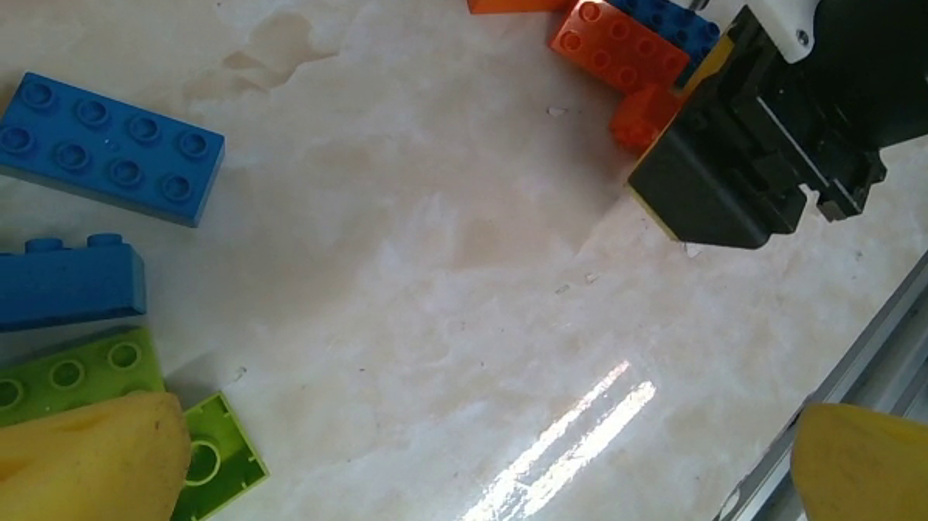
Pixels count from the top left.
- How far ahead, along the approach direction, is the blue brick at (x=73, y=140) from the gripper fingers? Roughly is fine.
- Approximately 11 centimetres.
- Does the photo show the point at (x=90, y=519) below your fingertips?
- Yes.
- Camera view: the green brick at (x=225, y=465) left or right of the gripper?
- Left.
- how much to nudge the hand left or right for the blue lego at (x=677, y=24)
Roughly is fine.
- 10 centimetres to the right.
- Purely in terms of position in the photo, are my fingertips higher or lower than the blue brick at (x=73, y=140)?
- Lower.
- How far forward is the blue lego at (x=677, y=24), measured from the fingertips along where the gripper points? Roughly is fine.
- Approximately 25 centimetres.
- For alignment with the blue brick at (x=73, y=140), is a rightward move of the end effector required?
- No.
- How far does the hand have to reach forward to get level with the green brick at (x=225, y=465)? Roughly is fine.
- Approximately 7 centimetres.
